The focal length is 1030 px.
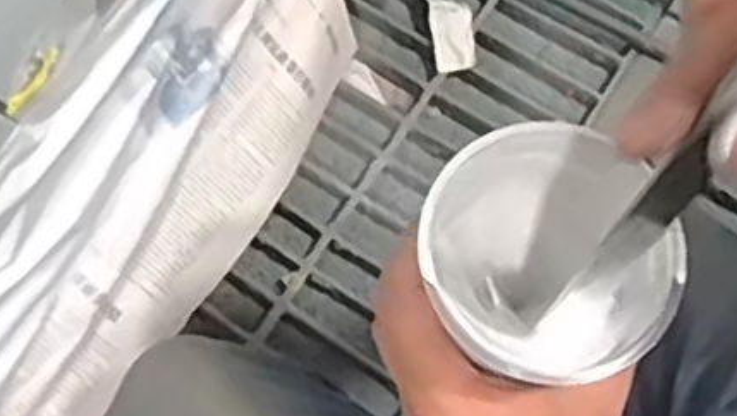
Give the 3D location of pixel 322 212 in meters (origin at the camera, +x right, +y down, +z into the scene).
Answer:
(-0.042, 0.004, 0.919)

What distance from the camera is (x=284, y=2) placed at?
2.453 feet

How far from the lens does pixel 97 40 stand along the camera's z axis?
54.1cm

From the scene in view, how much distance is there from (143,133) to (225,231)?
14.2cm

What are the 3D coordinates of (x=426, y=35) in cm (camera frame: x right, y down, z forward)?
(5.4, -15.8, 93.7)

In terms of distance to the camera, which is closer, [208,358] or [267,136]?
[208,358]

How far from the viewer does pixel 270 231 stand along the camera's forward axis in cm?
90.3

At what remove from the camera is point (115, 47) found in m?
0.559

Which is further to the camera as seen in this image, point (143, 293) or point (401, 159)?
point (401, 159)

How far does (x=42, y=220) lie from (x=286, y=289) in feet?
0.931

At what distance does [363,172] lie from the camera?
2.963 ft

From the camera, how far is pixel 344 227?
0.899 m

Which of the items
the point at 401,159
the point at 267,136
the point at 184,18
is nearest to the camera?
the point at 184,18

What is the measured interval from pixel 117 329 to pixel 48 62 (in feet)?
0.976

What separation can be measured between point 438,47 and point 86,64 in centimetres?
43.3

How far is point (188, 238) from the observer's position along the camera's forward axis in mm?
767

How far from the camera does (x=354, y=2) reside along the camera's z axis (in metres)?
0.949

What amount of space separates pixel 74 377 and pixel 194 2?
28.6 cm

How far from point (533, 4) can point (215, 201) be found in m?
0.364

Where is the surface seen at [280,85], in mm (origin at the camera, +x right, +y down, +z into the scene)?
(-66, -92, 768)

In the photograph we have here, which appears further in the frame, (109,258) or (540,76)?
(540,76)

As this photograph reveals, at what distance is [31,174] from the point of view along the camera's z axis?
563 mm

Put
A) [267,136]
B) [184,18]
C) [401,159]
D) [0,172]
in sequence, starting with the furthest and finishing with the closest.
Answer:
[401,159] > [267,136] > [184,18] > [0,172]
